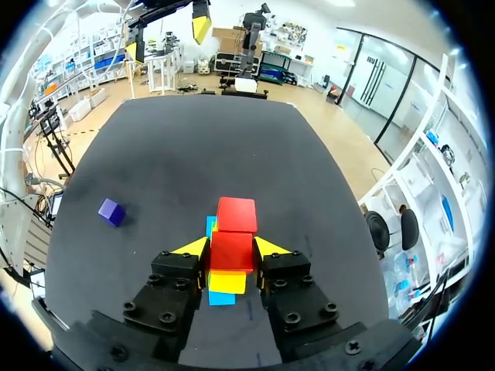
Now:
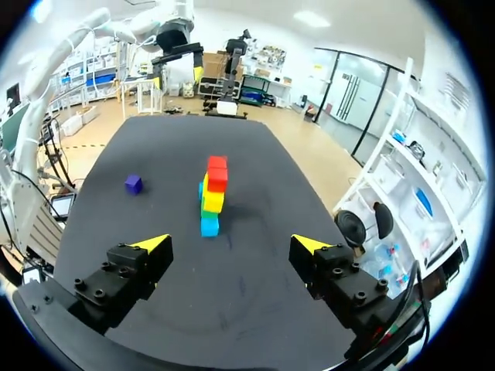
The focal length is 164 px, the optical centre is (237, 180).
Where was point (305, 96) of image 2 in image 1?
[327, 76]
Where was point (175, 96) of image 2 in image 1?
[190, 73]
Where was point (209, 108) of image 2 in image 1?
[227, 85]
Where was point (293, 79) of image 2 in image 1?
[315, 58]
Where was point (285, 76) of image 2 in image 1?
[306, 54]
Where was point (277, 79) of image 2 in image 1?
[298, 57]
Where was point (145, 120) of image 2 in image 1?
[146, 103]
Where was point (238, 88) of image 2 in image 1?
[257, 65]
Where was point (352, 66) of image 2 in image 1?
[377, 50]
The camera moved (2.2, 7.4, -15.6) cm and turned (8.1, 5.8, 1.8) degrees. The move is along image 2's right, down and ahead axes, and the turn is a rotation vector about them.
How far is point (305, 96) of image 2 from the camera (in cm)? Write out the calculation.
In image 1: (327, 76)
Lens distortion: too large to triangulate
Depth by eye: about 399.2 cm
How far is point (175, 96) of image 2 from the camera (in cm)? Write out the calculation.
In image 1: (190, 73)
Lens distortion: too large to triangulate
Depth by eye: about 351.8 cm
